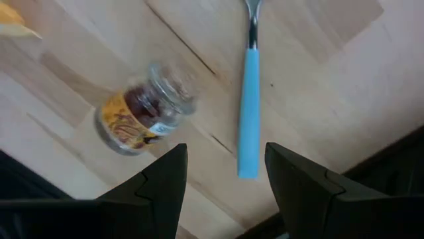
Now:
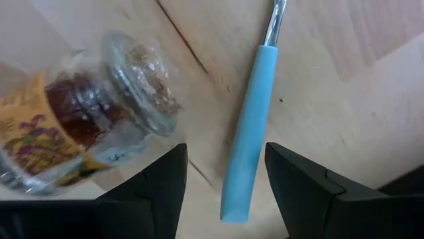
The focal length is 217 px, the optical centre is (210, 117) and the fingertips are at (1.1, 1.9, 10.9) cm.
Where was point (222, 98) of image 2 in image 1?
[228, 90]
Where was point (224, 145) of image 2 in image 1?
[234, 123]
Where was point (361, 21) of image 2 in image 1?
[323, 17]
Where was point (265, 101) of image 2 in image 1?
[256, 93]
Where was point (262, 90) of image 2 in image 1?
[253, 84]
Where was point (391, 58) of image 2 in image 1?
[358, 39]
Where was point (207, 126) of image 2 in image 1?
[220, 111]
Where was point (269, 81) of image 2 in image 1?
[256, 76]
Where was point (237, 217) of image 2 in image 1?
[249, 173]
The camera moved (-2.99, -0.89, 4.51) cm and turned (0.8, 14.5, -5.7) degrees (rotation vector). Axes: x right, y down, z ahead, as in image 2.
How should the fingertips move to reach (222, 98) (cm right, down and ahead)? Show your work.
In image 1: (228, 90)
Lens distortion: small
Corrected for the turn = (228, 90) rotated by (-0.8, -14.5, 5.7) degrees = (175, 92)
Shift in x = 175 - 222 = -47 px
Pixels from centre = 175 - 210 = -35 px
Depth = (focal length * move right - pixels from centre * move ahead) / shift = (217 * (-2.99) - (-35) * 4.51) / (-47) = (-648.83 - (-157.85)) / (-47) = -490.98 / (-47) = 10.4 cm
Right of the camera = (x - centre x) * depth / focal length = (222 - 210) * 10.4 / 217 = 0.6 cm
Down from the camera = (y - centre y) * depth / focal length = (98 - 117) * 10.4 / 217 = -0.9 cm
Offset = (right, down, depth) - fingertips = (0.6, -0.9, 10.4) - (1.1, 1.9, 10.9) = (-0.5, -2.8, -0.5) cm
If I closed now, would that point be between the fingertips? no
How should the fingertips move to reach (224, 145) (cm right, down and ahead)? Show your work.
In image 1: (234, 123)
Lens distortion: small
Corrected for the turn = (234, 123) rotated by (-0.8, -14.5, 5.7) degrees = (178, 126)
Shift in x = 178 - 224 = -46 px
Pixels from centre = 178 - 210 = -32 px
Depth = (focal length * move right - pixels from centre * move ahead) / shift = (217 * (-2.99) - (-32) * 4.51) / (-46) = (-648.83 - (-144.32)) / (-46) = -504.51 / (-46) = 11.0 cm
Right of the camera = (x - centre x) * depth / focal length = (224 - 210) * 11.0 / 217 = 0.7 cm
Down from the camera = (y - centre y) * depth / focal length = (145 - 117) * 11.0 / 217 = 1.4 cm
Offset = (right, down, depth) - fingertips = (0.7, 1.4, 11.0) - (1.1, 1.9, 10.9) = (-0.4, -0.5, 0.1) cm
If I closed now, would that point be between the fingertips? yes
